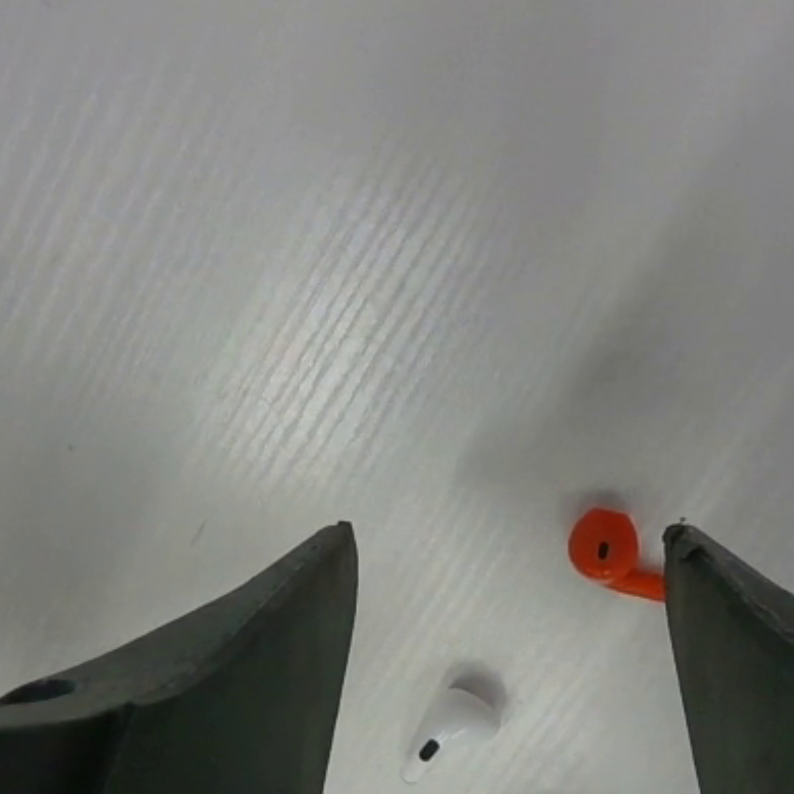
So how far away from us is the red earbud in this picture? I need it in inches. -> 7
Is the red earbud's width under 1 inch? -> Yep.
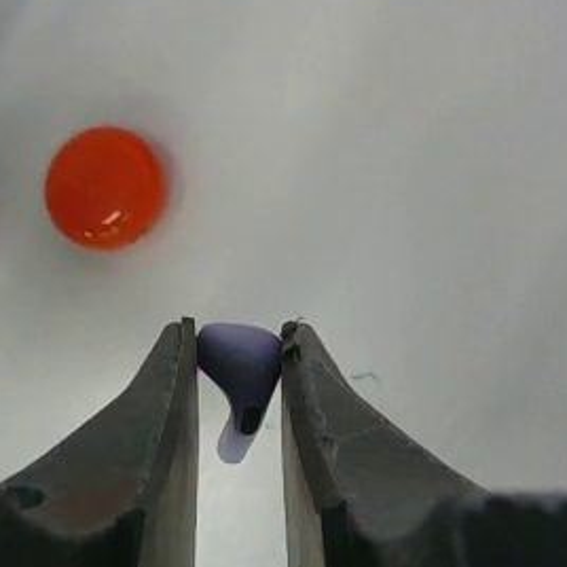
So how far away from us is the small red round disc in this picture? I need it in inches. -> 12
Is the small red round disc's width under 1.2 inches? -> Nope.
